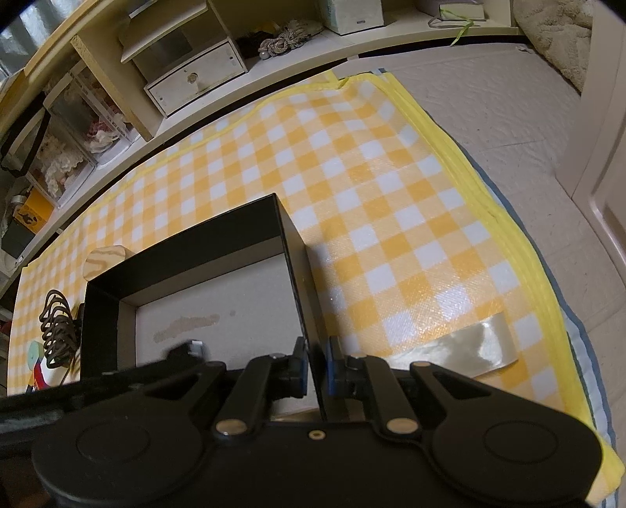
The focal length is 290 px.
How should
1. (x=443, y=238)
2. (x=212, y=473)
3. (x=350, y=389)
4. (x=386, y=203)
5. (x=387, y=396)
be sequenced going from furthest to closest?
(x=386, y=203) → (x=443, y=238) → (x=350, y=389) → (x=387, y=396) → (x=212, y=473)

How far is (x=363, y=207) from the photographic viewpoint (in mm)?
235

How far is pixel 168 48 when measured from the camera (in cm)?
45.1

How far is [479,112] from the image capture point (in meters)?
0.271

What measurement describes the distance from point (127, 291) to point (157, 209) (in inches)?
4.75

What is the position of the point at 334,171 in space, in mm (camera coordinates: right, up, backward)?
(13, 91, -256)

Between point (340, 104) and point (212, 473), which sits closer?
point (212, 473)

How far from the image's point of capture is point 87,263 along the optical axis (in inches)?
11.07

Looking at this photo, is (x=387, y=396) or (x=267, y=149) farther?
(x=267, y=149)

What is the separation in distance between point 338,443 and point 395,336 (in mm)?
139

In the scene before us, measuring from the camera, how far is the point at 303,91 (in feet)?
0.996

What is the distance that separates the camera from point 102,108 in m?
0.353

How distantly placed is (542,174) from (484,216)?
13.1 centimetres

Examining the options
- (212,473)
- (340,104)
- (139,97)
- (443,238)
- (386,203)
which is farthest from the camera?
(139,97)

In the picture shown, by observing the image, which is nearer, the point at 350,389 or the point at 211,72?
the point at 350,389

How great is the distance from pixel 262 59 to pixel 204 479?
0.578 meters

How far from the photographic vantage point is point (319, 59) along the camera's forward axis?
363mm

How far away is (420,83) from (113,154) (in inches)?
21.95

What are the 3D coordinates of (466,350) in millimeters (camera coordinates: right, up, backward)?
(87, -47, -154)

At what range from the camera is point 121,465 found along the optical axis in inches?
1.41

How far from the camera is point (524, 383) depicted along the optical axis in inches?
5.57

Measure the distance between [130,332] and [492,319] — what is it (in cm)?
30.7

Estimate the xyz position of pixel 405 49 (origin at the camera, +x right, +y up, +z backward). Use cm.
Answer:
(14.2, 36.8, -36.4)
